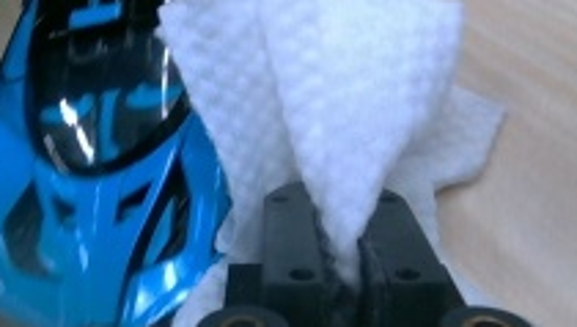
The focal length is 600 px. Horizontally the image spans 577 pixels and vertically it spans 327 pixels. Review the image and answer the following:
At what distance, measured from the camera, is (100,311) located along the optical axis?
10.9cm

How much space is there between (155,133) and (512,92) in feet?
0.260

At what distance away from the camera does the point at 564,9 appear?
0.146 meters

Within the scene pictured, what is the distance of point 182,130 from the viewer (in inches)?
4.11

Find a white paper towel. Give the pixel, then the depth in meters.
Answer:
(342, 86), 0.096 meters

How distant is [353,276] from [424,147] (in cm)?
3.6

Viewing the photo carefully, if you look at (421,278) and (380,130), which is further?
(380,130)

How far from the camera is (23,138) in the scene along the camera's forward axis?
0.119 meters

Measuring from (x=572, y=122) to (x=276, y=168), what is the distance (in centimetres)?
6.9

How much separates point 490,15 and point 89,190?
0.104 m

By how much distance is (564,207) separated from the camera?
0.386 ft

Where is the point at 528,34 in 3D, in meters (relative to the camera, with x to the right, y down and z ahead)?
(0.057, -0.030, 0.144)

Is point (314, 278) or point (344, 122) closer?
point (314, 278)

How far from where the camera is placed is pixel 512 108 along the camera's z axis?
0.437ft

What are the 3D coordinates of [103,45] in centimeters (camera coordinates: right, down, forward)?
(-3.9, -2.5, 12.6)

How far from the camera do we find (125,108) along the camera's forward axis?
12.0 centimetres

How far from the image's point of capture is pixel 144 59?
0.404 ft

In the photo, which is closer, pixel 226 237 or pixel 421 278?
pixel 421 278
